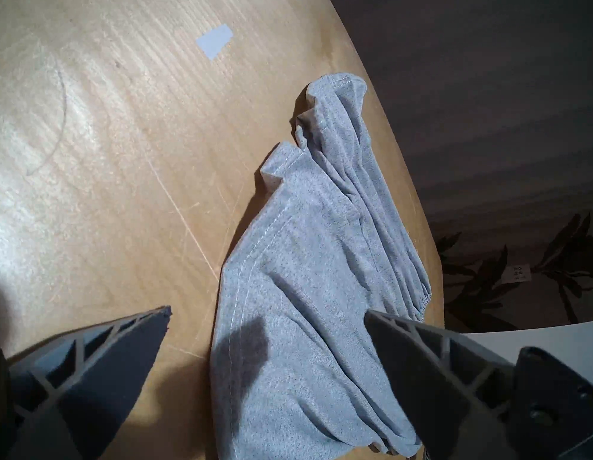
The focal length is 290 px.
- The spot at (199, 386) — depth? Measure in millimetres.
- Close to 121 millimetres.
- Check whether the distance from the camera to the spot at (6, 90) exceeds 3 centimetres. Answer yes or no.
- yes
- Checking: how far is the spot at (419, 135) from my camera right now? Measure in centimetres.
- The spot at (419, 135) sits about 114.1 centimetres away.
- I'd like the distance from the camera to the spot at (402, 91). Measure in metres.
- Roughly 1.025 metres.
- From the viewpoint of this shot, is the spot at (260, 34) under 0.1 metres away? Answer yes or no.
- no
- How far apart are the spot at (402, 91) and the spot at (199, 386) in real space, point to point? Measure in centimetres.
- I get 114.9 centimetres.
